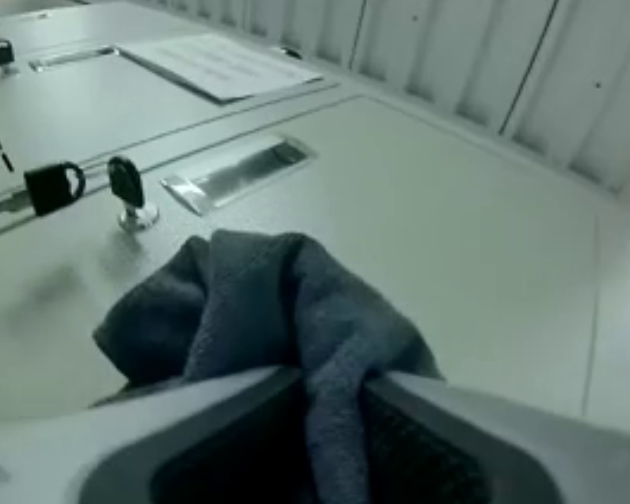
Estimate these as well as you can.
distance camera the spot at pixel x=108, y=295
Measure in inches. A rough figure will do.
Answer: 6 in
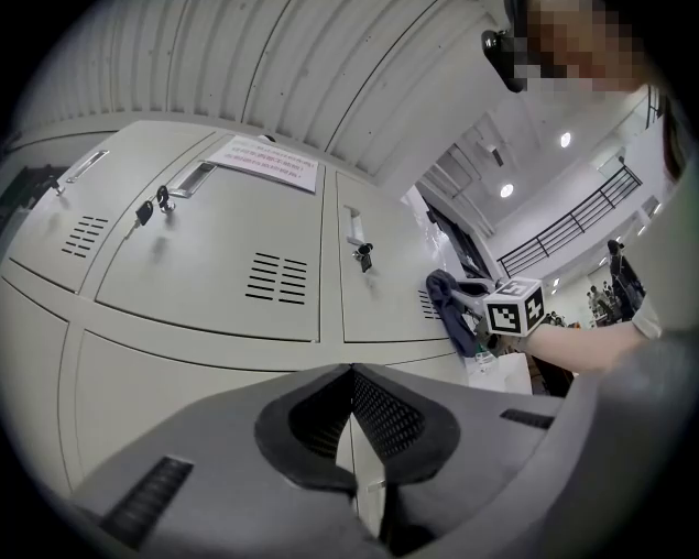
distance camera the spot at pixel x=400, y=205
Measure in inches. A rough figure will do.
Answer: 20 in
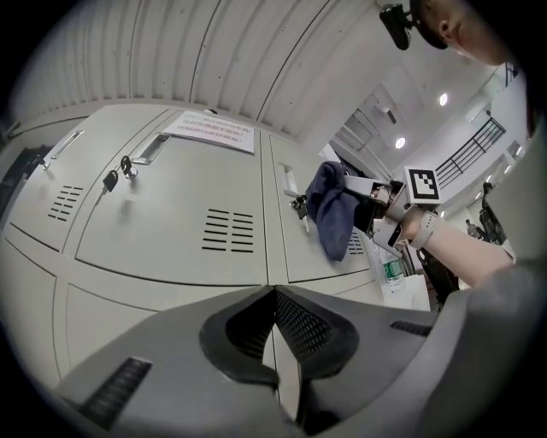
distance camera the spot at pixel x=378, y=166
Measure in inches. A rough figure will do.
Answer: 157 in
